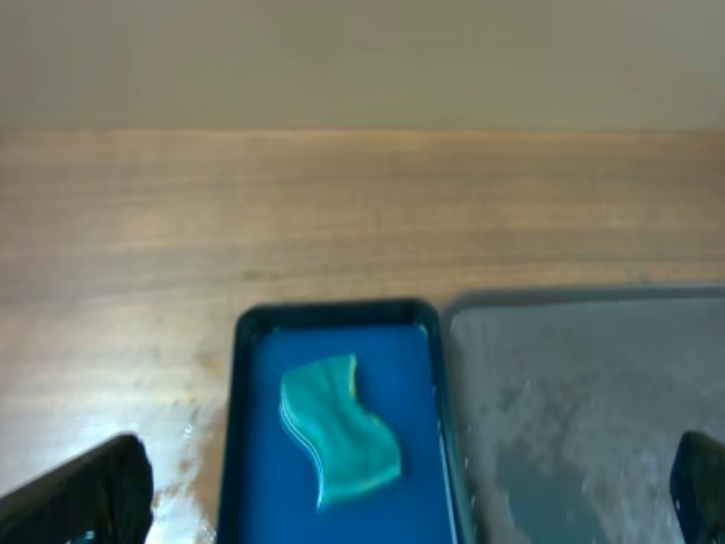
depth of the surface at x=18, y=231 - 613 millimetres
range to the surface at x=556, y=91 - 653 millimetres
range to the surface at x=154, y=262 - 583 millimetres
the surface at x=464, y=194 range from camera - 634 millimetres
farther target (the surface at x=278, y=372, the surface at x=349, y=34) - The surface at x=349, y=34
